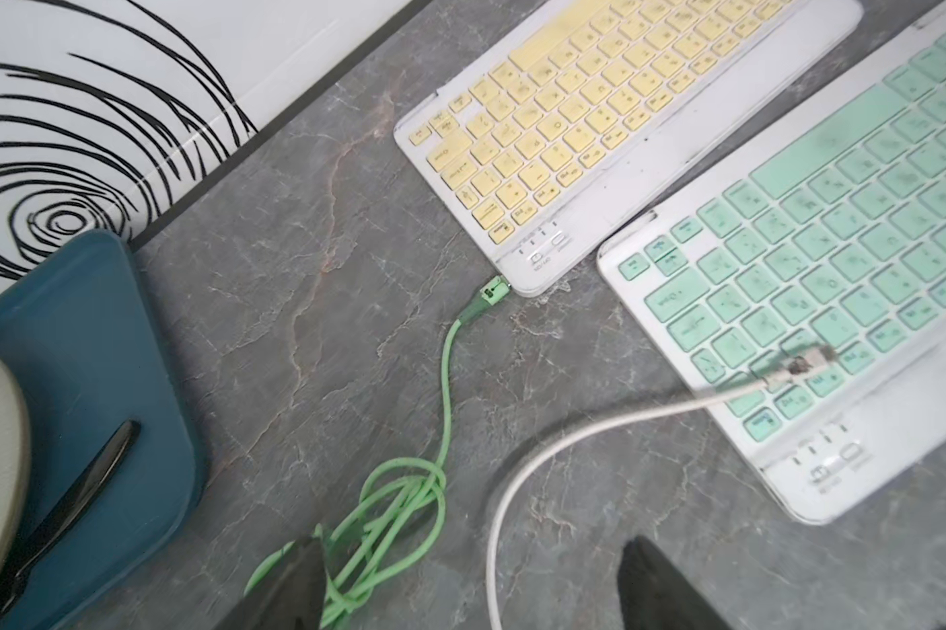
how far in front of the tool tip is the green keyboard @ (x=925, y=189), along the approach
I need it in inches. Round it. Looks like 6 in.
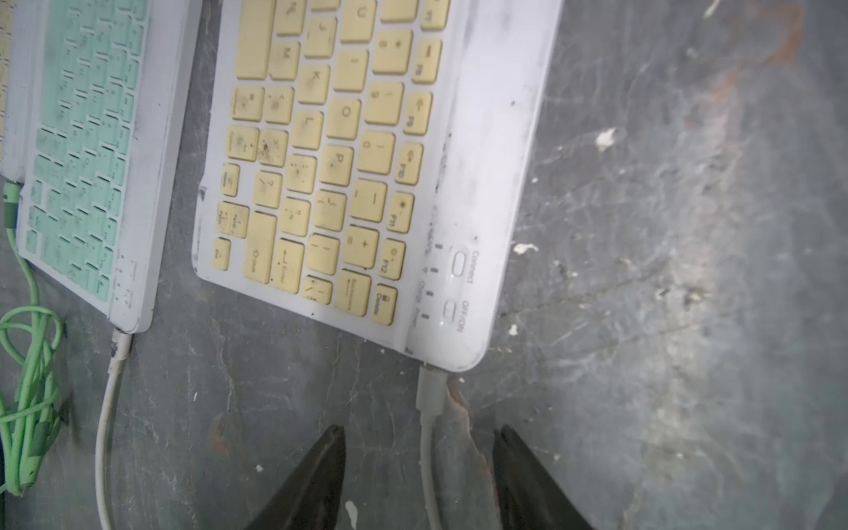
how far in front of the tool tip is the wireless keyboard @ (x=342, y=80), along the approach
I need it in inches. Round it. Looks like 3 in.
